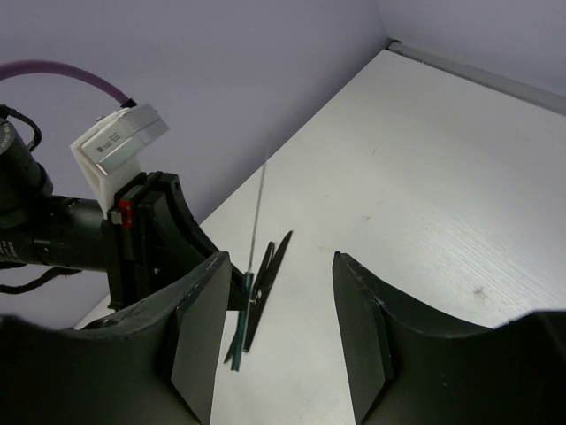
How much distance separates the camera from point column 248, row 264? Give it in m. 0.642m, roughly.
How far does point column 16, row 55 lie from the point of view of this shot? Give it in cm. The camera is 50.6cm from point column 16, row 55.
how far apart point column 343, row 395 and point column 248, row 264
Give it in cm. Around 27.9cm.
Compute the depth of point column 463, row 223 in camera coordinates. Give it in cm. Somewhere near 46.9cm.
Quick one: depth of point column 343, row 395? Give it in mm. Roughly 446mm from the viewpoint.
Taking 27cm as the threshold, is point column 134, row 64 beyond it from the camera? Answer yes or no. yes
